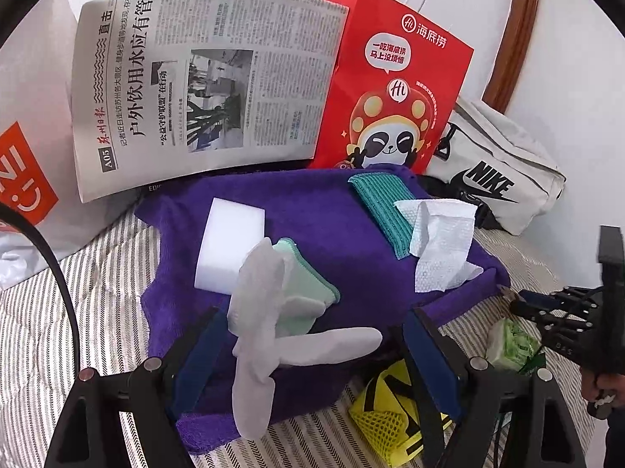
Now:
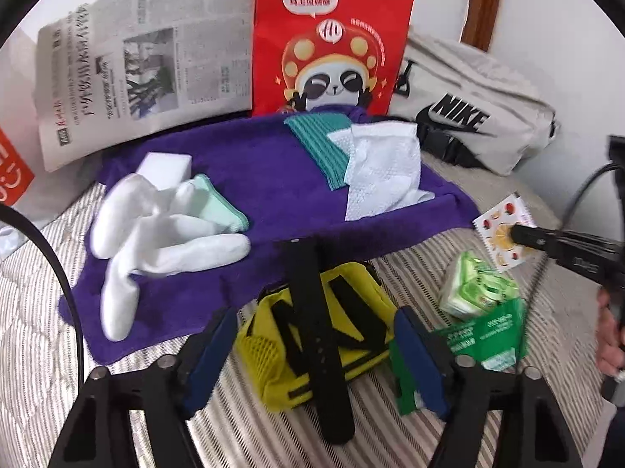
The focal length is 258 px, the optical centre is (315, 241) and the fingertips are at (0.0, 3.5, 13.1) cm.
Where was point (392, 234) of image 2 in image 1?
[456, 306]
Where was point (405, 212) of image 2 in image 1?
[466, 286]
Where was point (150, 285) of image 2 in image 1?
[279, 376]
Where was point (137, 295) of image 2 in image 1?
[273, 392]
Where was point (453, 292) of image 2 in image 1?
[499, 353]
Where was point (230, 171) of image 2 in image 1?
[302, 231]
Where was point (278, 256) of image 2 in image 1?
[391, 338]
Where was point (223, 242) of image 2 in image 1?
[361, 334]
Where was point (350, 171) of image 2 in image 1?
[416, 242]
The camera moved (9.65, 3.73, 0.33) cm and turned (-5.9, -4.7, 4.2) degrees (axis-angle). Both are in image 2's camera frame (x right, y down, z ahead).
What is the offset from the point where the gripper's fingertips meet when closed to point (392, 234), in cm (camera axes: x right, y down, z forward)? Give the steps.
In image 1: (456, 306)
Lens distortion: too large to triangulate
Depth ≈ 21.0 cm
Right of the camera = (x - centre x) · depth / focal length = (392 - 315) · 21.0 / 258 = 6.3 cm
Down from the camera = (y - centre y) · depth / focal length = (234 - 241) · 21.0 / 258 = -0.6 cm
From the fingertips = (right, down, depth) - fingertips = (6.3, -0.6, 21.0) - (0.0, 3.5, 13.1) = (6.3, -4.1, 7.9) cm
Would closing now pinch that exact spot? no
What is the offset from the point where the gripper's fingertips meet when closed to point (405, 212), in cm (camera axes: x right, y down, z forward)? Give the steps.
In image 1: (466, 286)
Lens distortion: too large to triangulate
Depth ≈ 20.8 cm
Right of the camera ≈ 7.6 cm
Down from the camera ≈ -2.5 cm
From the fingertips = (right, down, depth) - fingertips = (7.6, -2.5, 20.8) - (0.0, 3.5, 13.1) = (7.6, -6.0, 7.7) cm
Would closing now pinch that exact spot? no
